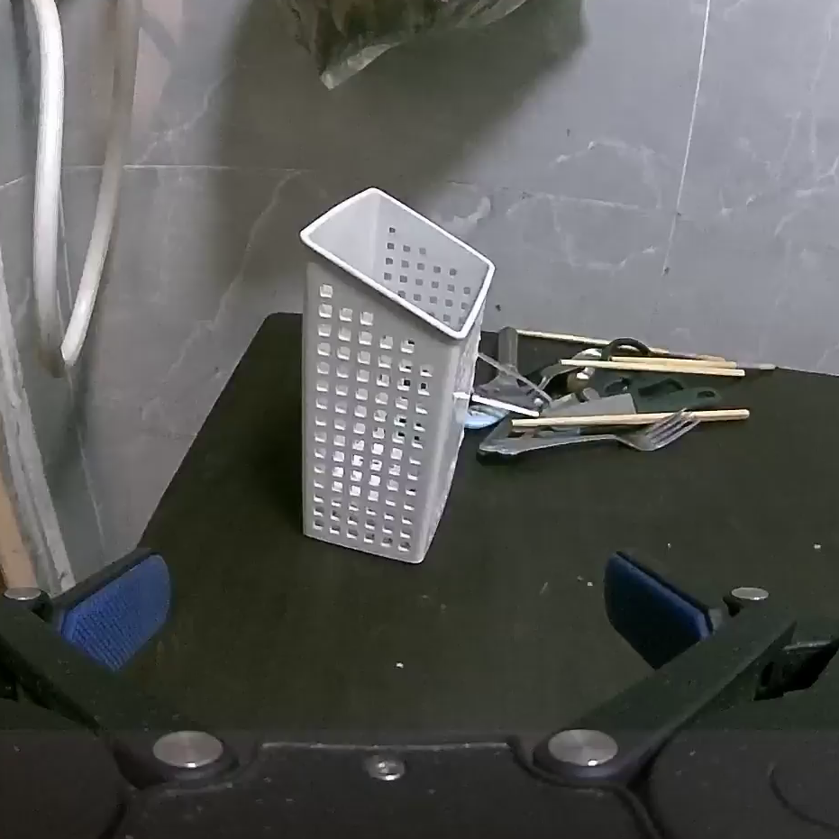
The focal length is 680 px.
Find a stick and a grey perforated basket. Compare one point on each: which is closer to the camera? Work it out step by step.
Stick: at (706, 415), depth ≈ 51.3 cm
Grey perforated basket: at (390, 452), depth ≈ 32.9 cm
Depths: 32.9 < 51.3
Closer to the camera: grey perforated basket
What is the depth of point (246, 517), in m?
0.38
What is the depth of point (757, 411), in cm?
55.0
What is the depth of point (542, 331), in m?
0.64
